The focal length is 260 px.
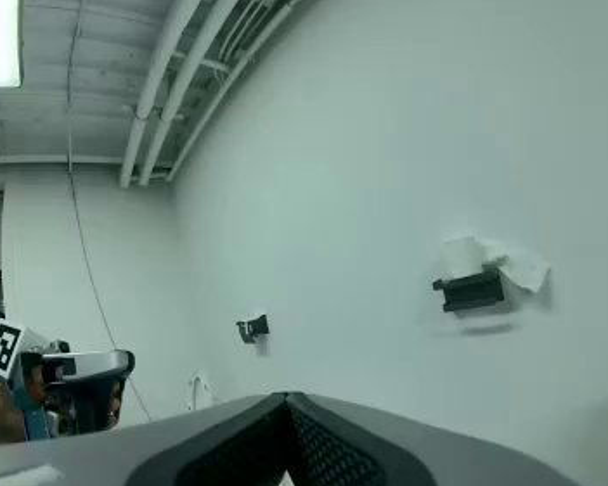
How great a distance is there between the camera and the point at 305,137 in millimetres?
1135

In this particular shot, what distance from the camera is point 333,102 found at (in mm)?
1020

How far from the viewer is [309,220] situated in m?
1.13

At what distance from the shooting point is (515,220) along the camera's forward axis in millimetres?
596

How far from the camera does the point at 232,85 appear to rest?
61.73 inches

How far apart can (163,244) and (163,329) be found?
74.7 centimetres

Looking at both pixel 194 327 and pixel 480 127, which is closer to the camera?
pixel 480 127

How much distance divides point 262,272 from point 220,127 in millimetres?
1057

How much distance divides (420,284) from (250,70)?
1510 mm

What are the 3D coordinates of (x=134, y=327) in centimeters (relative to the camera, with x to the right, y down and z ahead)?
(-132.9, 64.6, 176.0)

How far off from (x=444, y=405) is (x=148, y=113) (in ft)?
7.10

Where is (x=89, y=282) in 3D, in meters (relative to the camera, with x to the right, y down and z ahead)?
(-1.663, 0.281, 1.666)

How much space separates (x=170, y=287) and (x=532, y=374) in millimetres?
2336

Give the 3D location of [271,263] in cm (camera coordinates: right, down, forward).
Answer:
(-17.0, 10.6, 133.5)

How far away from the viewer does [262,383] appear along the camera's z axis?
1.44 meters

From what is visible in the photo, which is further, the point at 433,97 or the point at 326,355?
the point at 326,355

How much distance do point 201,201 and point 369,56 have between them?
1504mm

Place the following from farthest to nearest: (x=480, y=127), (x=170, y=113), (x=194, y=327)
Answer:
(x=194, y=327) → (x=170, y=113) → (x=480, y=127)

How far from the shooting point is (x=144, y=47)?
1368 millimetres

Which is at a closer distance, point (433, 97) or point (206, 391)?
point (433, 97)

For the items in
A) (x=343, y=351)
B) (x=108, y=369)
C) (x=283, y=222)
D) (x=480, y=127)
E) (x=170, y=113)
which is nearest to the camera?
(x=108, y=369)

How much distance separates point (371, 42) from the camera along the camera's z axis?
0.88 m

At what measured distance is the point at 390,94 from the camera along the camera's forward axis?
2.769 feet
